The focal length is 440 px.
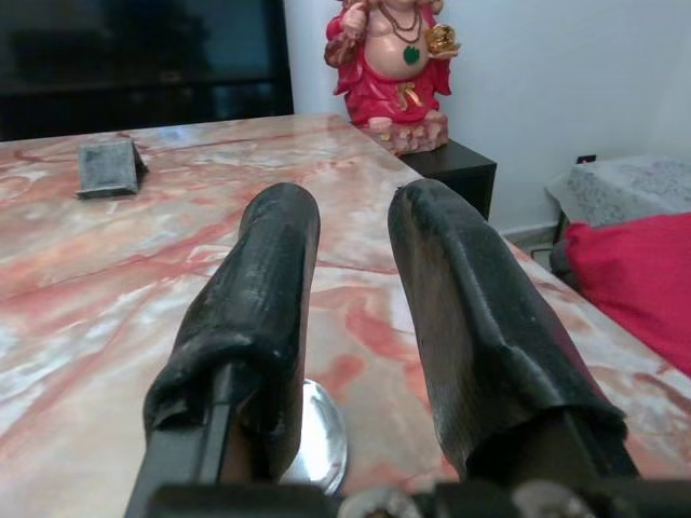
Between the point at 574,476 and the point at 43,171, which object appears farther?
the point at 43,171

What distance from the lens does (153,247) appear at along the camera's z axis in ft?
1.262

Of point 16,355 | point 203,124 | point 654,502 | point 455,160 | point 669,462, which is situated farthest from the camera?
point 455,160

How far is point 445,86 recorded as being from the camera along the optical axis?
3.743 ft

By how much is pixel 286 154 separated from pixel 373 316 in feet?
1.234

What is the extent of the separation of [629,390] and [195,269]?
1.007 ft

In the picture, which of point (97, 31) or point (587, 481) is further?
point (97, 31)

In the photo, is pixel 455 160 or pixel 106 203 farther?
pixel 455 160

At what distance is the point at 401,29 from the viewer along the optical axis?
1006 millimetres

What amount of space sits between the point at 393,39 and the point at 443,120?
0.804 feet

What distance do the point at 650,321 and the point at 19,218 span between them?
28.25 inches

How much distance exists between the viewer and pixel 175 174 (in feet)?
1.804

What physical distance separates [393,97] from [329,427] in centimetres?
99.1

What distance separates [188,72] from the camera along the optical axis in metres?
1.002

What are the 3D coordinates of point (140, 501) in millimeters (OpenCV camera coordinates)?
(-28, 35, 61)

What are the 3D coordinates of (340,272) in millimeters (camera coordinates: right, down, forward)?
(0, 15, 344)

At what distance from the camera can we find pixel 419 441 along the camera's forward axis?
213mm

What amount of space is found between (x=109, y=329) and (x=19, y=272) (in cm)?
12.9

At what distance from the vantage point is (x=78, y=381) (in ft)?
0.821

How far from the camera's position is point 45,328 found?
0.292 m

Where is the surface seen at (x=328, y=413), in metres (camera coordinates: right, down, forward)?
(-0.006, 0.080, 0.217)

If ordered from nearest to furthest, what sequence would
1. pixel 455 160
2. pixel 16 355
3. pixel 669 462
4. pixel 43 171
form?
pixel 669 462 → pixel 16 355 → pixel 43 171 → pixel 455 160

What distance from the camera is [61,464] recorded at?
20.6 cm
